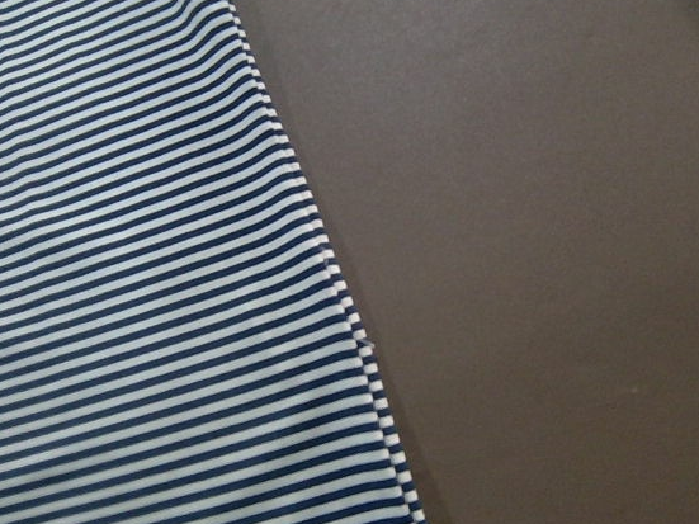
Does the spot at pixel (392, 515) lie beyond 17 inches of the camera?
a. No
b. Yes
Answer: a. No
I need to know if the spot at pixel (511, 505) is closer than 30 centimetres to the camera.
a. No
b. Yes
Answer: b. Yes
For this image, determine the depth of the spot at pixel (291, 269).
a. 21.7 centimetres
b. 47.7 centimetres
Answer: a. 21.7 centimetres
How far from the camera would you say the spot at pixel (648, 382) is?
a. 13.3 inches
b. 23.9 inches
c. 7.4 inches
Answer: c. 7.4 inches
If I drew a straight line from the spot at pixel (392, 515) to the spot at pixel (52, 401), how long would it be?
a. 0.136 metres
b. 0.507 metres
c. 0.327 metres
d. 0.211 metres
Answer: a. 0.136 metres
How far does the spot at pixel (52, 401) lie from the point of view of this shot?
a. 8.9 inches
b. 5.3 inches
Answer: a. 8.9 inches
